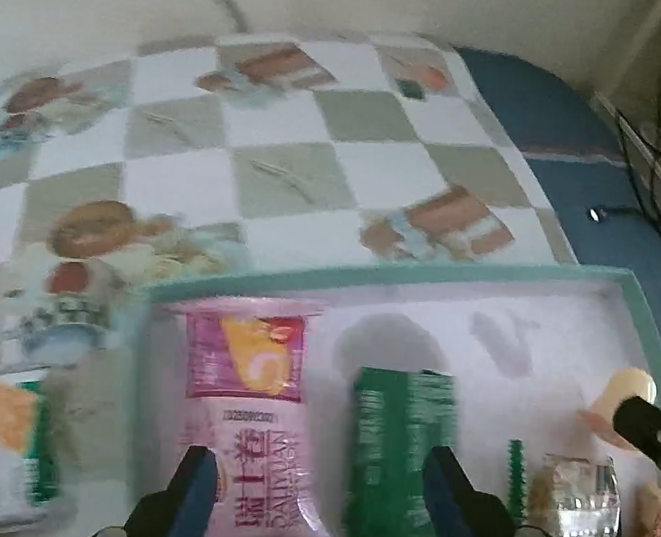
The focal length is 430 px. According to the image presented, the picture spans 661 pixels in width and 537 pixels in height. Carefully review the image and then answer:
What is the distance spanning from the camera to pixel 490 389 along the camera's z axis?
0.654 ft

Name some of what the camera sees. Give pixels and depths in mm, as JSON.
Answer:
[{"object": "pink packet", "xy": [253, 418], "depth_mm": 138}, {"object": "dark green packet", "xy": [399, 456], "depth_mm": 149}, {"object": "green-rimmed white tray", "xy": [389, 277], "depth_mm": 199}]

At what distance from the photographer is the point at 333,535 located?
13.9 cm

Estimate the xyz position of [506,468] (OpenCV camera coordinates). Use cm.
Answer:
(8.7, 9.3, 17.8)

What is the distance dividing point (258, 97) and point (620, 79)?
450 mm

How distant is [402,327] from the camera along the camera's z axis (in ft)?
0.68

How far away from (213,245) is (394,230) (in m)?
0.10

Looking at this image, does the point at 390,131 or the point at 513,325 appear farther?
the point at 390,131

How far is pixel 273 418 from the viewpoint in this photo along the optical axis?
0.461 ft

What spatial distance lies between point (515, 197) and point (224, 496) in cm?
26.2

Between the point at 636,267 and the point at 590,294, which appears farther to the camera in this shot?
the point at 636,267

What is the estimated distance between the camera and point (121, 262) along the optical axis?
0.20 metres

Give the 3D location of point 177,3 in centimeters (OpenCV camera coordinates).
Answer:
(-12.3, -23.2, 29.7)

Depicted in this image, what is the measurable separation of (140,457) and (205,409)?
0.03 metres

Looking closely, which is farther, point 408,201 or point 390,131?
point 390,131

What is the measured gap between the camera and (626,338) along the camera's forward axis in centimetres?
23.2

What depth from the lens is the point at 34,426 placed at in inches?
5.25

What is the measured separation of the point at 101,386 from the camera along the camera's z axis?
167 mm
